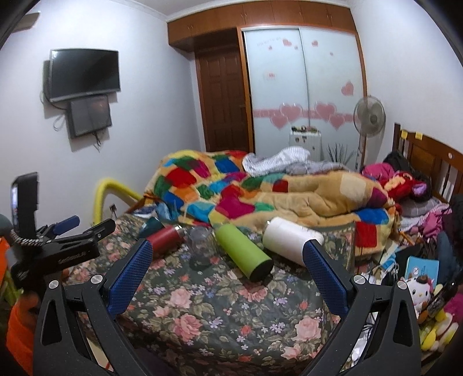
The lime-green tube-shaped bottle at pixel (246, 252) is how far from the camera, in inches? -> 14.6 in.
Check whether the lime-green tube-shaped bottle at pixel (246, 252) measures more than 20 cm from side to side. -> No.
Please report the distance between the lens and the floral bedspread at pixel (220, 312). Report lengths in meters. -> 0.302 m.
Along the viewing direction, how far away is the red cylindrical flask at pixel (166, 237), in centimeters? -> 46.5 cm.
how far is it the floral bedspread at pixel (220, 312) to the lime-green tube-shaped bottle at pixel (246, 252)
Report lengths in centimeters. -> 14.4 cm.
